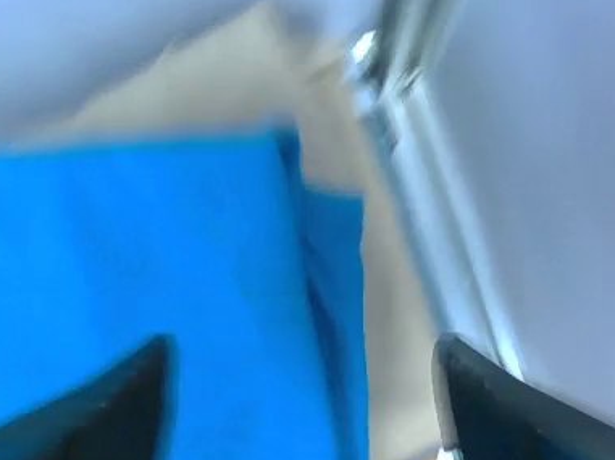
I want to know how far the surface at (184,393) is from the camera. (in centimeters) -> That's 24.6 centimeters.
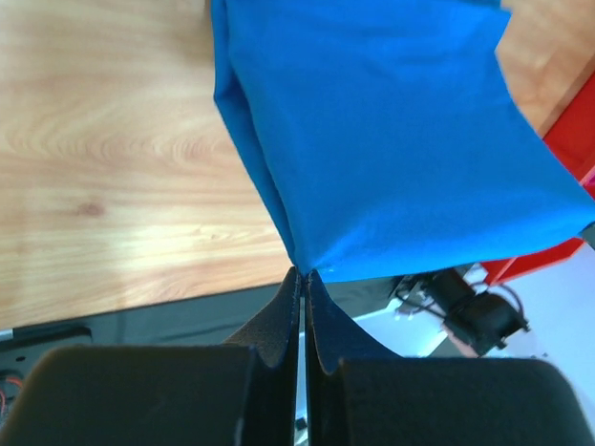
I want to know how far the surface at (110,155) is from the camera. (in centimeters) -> That's 23.3 centimeters.
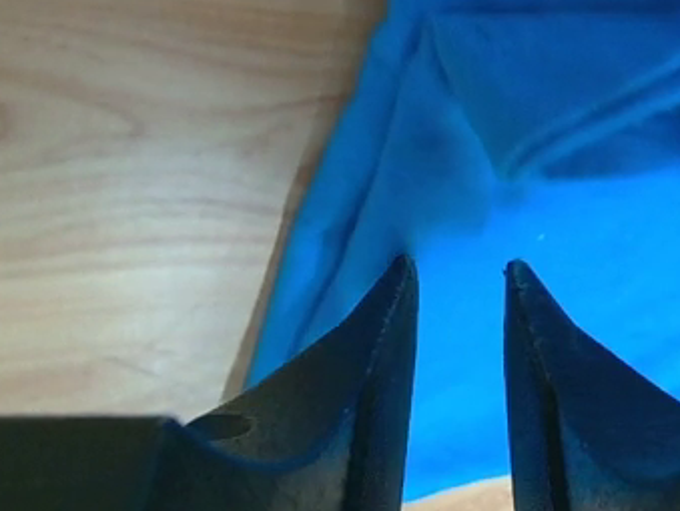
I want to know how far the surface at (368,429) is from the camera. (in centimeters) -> That's 7.6 centimeters.
